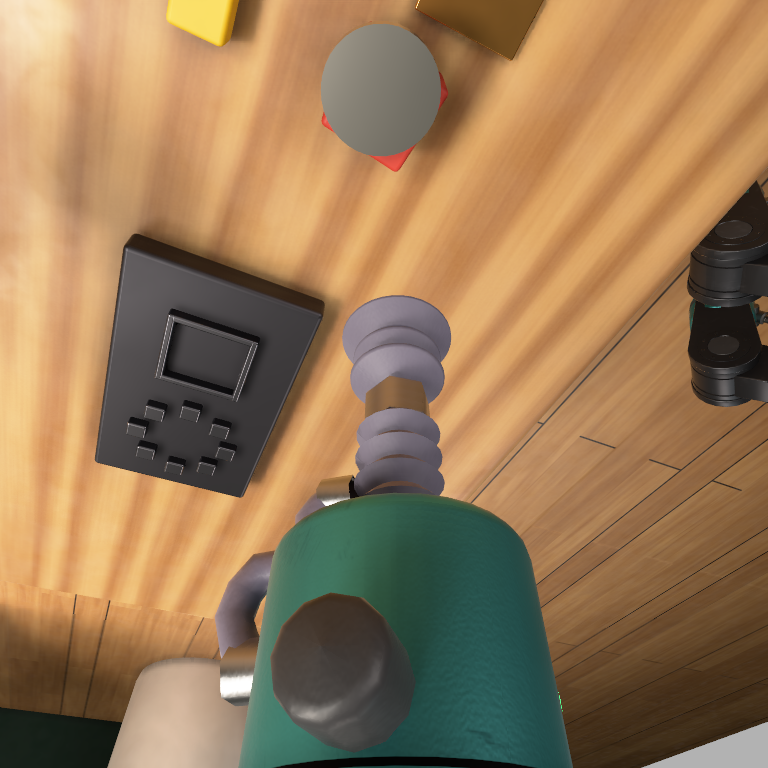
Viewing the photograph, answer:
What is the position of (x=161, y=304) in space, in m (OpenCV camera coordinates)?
(-0.158, -0.056, 0.384)

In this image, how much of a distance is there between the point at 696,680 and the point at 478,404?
10.682 feet

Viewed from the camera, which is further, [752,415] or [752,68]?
[752,415]

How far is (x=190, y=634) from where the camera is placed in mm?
2471

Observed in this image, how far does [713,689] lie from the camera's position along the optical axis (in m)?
2.959

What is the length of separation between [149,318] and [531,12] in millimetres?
307

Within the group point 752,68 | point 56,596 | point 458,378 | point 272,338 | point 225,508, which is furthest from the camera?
point 56,596

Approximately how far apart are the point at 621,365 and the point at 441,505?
148.1 centimetres

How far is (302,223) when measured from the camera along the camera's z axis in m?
0.367

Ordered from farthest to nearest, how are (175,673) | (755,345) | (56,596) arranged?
(175,673)
(56,596)
(755,345)

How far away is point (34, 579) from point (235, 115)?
2.118 feet

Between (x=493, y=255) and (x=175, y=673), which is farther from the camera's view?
(x=175, y=673)

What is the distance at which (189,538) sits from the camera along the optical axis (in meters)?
0.621

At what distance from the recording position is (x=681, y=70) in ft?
1.007

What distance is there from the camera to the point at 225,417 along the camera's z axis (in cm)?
45.9

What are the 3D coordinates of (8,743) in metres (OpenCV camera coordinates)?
(-2.078, 1.990, 2.996)

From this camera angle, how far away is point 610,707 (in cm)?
314.0

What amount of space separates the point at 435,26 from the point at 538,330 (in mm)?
223

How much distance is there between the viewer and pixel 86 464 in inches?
20.99

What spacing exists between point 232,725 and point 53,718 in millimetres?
1427

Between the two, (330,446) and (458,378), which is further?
(330,446)

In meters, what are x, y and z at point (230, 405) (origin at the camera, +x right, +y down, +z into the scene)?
(-0.128, 0.018, 0.450)

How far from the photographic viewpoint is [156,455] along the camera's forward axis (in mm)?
491
